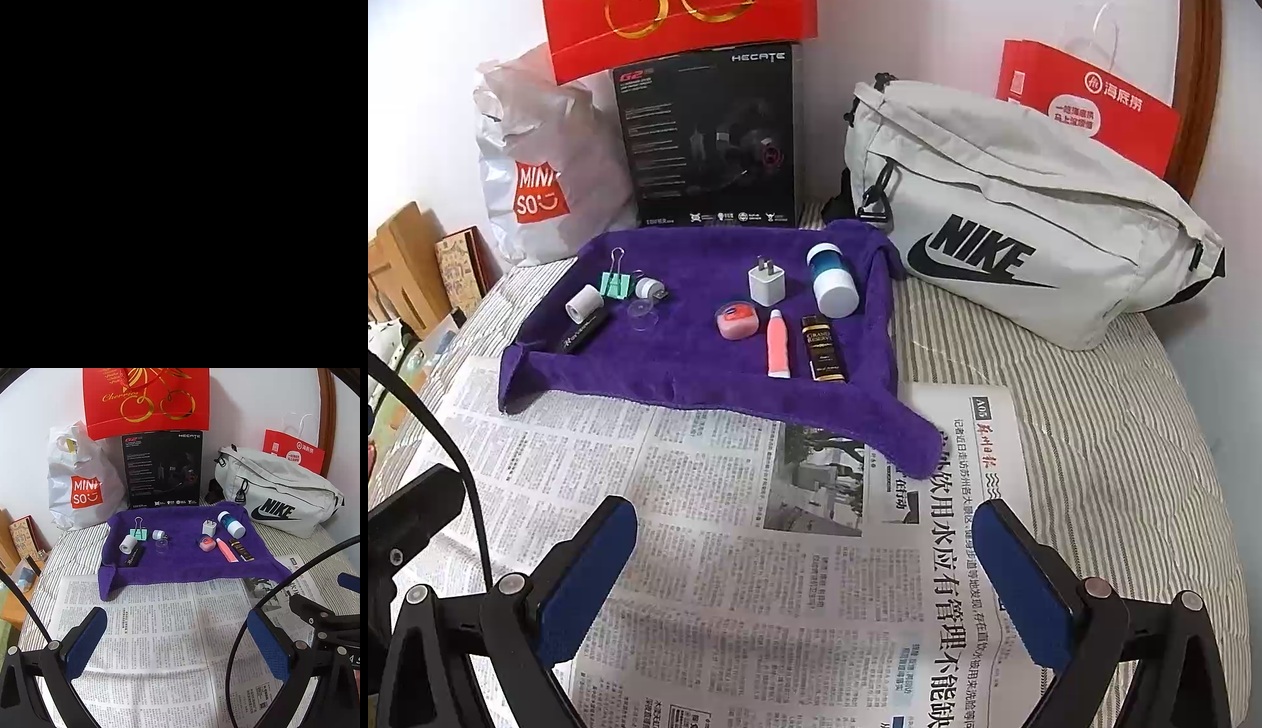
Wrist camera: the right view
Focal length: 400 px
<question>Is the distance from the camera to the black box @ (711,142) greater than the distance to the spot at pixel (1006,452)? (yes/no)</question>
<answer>Yes.</answer>
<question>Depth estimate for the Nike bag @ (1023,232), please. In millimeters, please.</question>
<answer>Approx. 293 millimeters.</answer>
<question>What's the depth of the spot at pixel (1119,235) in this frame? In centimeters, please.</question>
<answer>Approx. 25.1 centimeters.</answer>
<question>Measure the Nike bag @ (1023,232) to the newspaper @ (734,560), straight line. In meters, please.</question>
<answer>Approx. 0.332 meters.</answer>
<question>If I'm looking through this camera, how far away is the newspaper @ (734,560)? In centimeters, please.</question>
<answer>Approx. 20.8 centimeters.</answer>
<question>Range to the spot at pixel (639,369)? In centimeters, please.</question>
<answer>Approx. 26.4 centimeters.</answer>
